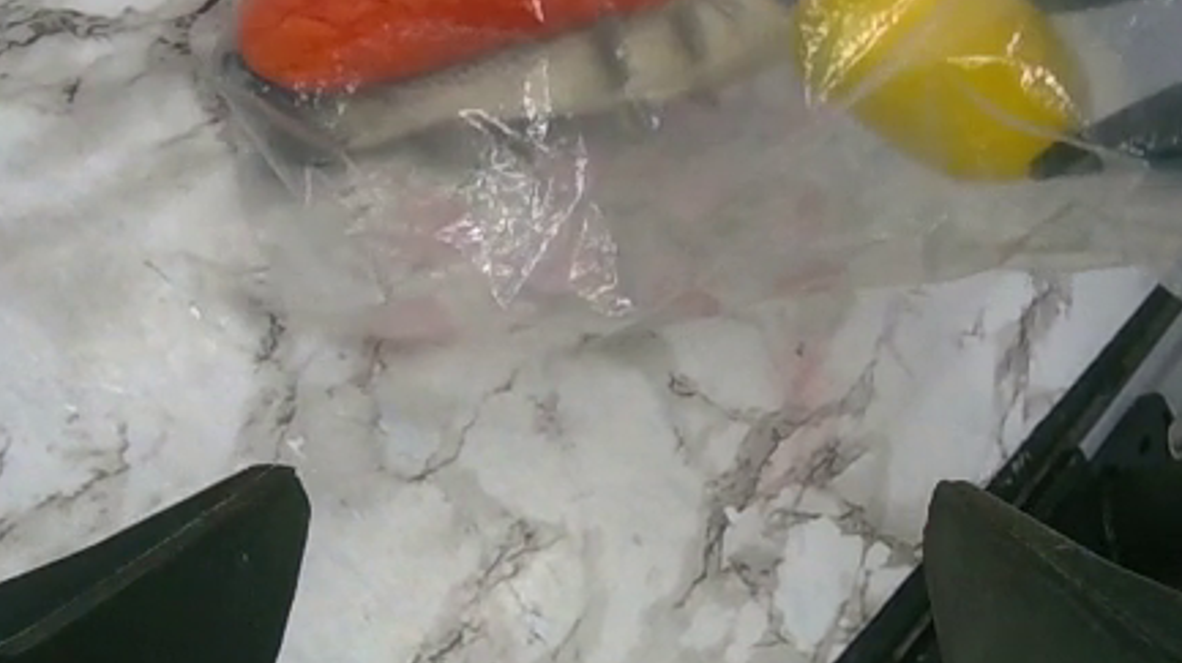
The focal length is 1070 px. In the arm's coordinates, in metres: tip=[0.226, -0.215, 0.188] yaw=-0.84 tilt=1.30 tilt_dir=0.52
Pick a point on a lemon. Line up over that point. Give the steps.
Lemon: pixel (918, 39)
Going straight down, the gripper lands at: (223, 629)
Error right in the image ~ 0.139 m
Error up in the image ~ 0.167 m
Image right, in the arm's axes = (cos(yaw), sin(yaw)) = (cos(-0.84), sin(-0.84)) = (0.667, -0.745)
Image up, in the arm's axes = (-sin(yaw), cos(yaw)) = (0.745, 0.667)
Move = error right * image right + error up * image up = 0.139 * (0.667, -0.745) + 0.167 * (0.745, 0.667) = (0.217, 0.008) m
Goal = tip + move = (0.226, -0.215) + (0.217, 0.008) = (0.443, -0.207) m
Length of the move = sqrt(0.217**2 + 0.008**2) = 0.217 m
Lined up before the move (within 0.02 m)? 0.217 >= 0.02, so no
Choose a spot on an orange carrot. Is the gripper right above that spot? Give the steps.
Orange carrot: pixel (348, 17)
Going straight down, the gripper lands at: (223, 629)
Error right in the image ~ 0.001 m
Error up in the image ~ 0.169 m
Image right, in the arm's axes = (cos(yaw), sin(yaw)) = (cos(-0.84), sin(-0.84)) = (0.667, -0.745)
Image up, in the arm's axes = (-sin(yaw), cos(yaw)) = (0.745, 0.667)
Move = error right * image right + error up * image up = 0.001 * (0.667, -0.745) + 0.169 * (0.745, 0.667) = (0.127, 0.112) m
Goal = tip + move = (0.226, -0.215) + (0.127, 0.112) = (0.353, -0.103) m
Length of the move = sqrt(0.127**2 + 0.112**2) = 0.169 m
Lined up (within 0.02 m)? 0.169 >= 0.02, so no
